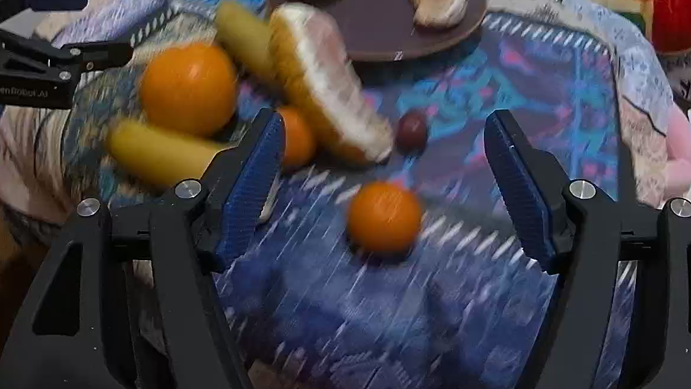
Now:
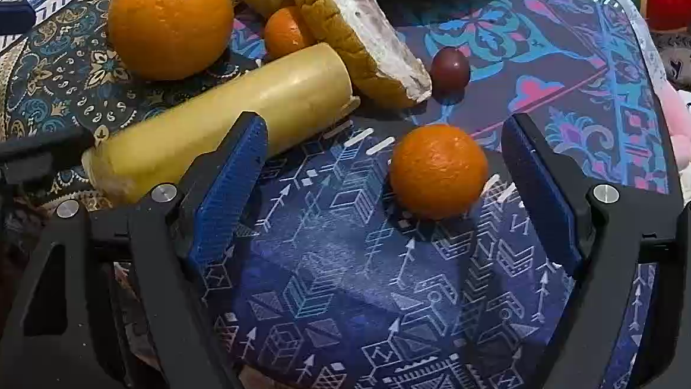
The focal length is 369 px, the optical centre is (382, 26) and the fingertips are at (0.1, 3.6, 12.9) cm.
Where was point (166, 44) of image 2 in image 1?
[184, 116]
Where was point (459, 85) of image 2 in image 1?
[419, 143]
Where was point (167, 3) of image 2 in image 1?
[183, 86]
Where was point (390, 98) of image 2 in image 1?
[354, 157]
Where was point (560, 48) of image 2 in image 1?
[526, 100]
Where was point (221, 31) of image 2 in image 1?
[227, 104]
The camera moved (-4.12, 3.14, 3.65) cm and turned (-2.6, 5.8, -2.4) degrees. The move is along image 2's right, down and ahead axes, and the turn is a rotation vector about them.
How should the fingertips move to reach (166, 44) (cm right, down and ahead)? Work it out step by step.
Same point in image 1: (184, 116)
Lens distortion: too large to triangulate
Estimated depth ≈ 13.9 cm
Right of the camera ≈ -9.3 cm
Down from the camera ≈ 0.8 cm
From the fingertips = (right, down, depth) - fingertips = (-9.3, 0.8, 13.9) - (0.1, 3.6, 12.9) = (-9.4, -2.8, 1.0) cm
Would the fingertips close on that exact spot? no
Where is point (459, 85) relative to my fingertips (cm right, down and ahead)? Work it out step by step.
Same point in image 1: (419, 143)
Lens distortion: small
With the camera's turn undone = (419, 143) rotated by (2.6, -5.8, 2.4) degrees = (377, 125)
Shift in x = 377 - 459 = -82 px
Pixels from centre = 377 - 382 = -5 px
Depth = (focal length · move right - pixels from centre · move ahead) / shift = (369 · (-4.12) - (-5) · 3.65) / (-82) = (-1520.28 - (-18.25)) / (-82) = -1502.03 / (-82) = 18.3 cm
Right of the camera ≈ 4.0 cm
Down from the camera ≈ 3.0 cm
From the fingertips = (right, down, depth) - fingertips = (4.0, 3.0, 18.3) - (0.1, 3.6, 12.9) = (3.9, -0.6, 5.4) cm
Would the fingertips close on that exact spot? no
